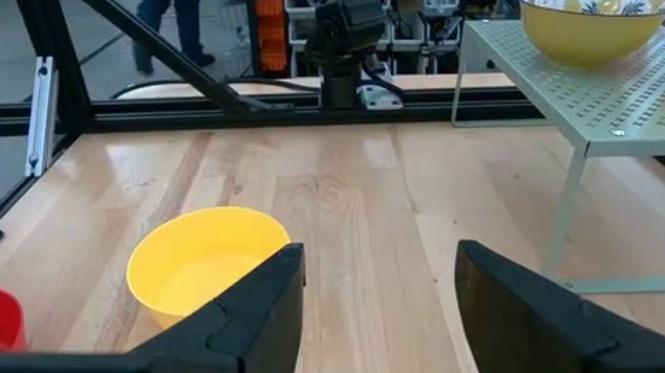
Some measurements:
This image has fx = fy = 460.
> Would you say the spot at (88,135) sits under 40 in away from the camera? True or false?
true
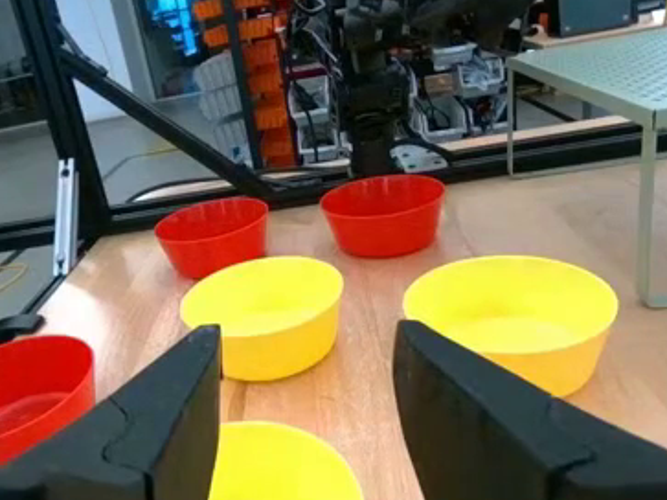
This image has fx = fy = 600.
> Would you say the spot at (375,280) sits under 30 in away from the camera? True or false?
true
